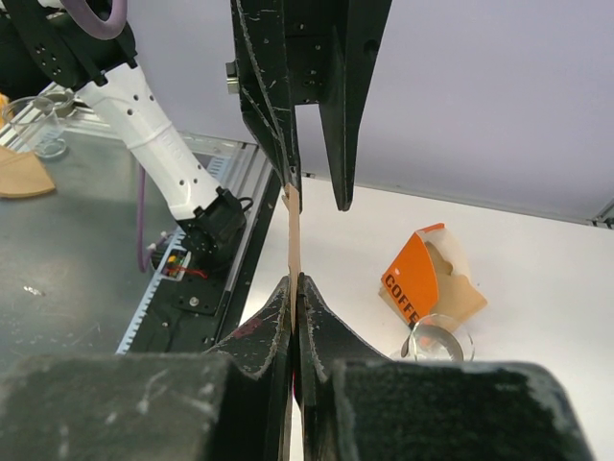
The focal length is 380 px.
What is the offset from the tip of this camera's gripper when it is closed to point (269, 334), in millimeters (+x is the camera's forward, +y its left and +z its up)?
(-62, 5, -3)

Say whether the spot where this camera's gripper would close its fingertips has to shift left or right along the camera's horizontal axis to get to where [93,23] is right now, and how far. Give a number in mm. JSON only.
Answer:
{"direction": "left", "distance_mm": 203}

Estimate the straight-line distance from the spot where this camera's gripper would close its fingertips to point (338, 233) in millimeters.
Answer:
548

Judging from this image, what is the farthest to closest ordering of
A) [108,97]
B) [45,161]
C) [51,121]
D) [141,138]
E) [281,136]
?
[51,121]
[45,161]
[141,138]
[108,97]
[281,136]

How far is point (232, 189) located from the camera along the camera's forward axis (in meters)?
0.744

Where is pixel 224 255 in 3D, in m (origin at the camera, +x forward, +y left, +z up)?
(0.603, 0.133, -0.036)

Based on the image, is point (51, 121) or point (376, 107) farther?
point (51, 121)

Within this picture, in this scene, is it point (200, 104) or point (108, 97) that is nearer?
point (108, 97)

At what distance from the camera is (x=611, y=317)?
24.52 inches

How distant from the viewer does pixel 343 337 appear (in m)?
0.087

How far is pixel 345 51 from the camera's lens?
0.571ft

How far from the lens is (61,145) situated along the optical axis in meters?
0.775

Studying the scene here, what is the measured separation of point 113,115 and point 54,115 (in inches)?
20.84

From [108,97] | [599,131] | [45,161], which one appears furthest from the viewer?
[45,161]

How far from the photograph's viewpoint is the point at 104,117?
435 millimetres

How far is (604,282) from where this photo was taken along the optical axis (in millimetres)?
666

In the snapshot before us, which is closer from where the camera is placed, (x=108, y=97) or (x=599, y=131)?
(x=108, y=97)

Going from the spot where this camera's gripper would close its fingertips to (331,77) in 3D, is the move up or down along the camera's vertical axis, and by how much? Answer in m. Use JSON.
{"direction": "up", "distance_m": 0.104}

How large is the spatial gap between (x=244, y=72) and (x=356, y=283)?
1.565 feet

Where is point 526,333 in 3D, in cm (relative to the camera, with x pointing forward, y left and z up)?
(59.4, -35.0, -15.9)

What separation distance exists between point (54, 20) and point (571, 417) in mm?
479

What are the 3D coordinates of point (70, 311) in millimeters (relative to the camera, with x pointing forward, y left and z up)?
(562, 357, -118)

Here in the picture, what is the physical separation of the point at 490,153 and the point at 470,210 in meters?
0.120

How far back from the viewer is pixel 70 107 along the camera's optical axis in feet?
2.747

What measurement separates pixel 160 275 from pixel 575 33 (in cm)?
74.6

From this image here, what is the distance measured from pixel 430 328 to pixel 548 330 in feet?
0.882

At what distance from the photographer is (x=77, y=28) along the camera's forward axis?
0.377m
